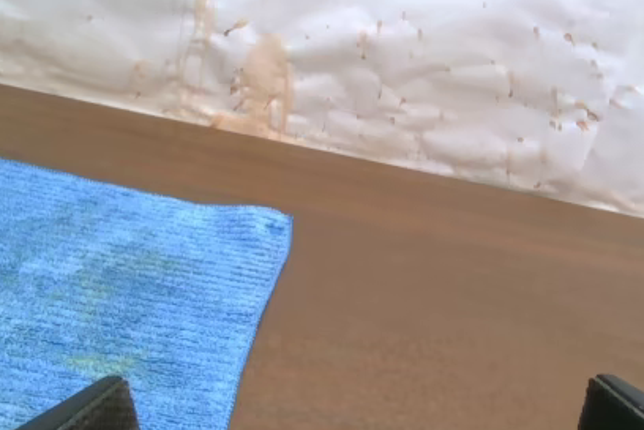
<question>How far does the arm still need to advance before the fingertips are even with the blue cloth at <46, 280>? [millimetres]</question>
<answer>205 mm</answer>
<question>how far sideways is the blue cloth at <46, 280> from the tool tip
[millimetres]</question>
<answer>left 217 mm</answer>
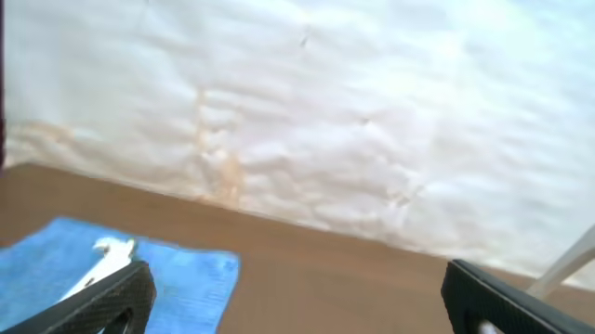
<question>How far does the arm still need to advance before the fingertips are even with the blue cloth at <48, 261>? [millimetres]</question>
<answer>204 mm</answer>
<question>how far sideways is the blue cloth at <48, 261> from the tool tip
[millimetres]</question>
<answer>left 333 mm</answer>
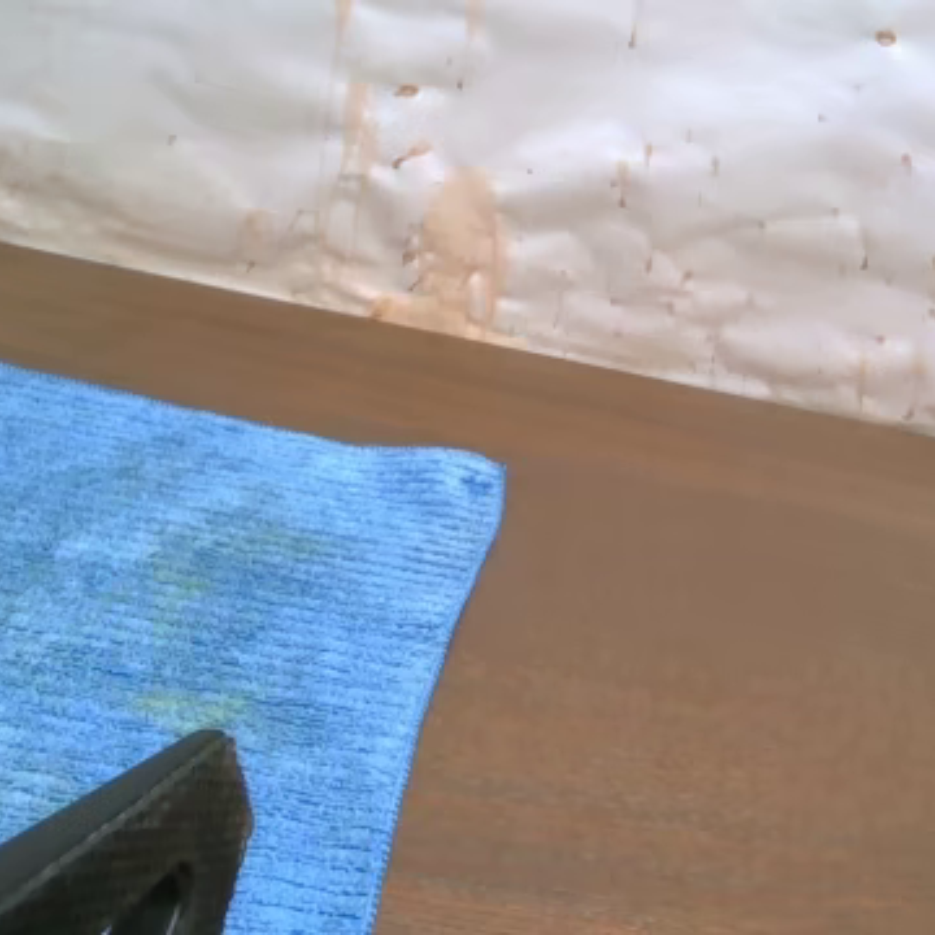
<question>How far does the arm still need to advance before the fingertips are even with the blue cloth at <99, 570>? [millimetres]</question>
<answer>206 mm</answer>
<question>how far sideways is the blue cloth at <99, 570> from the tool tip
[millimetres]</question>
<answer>left 217 mm</answer>
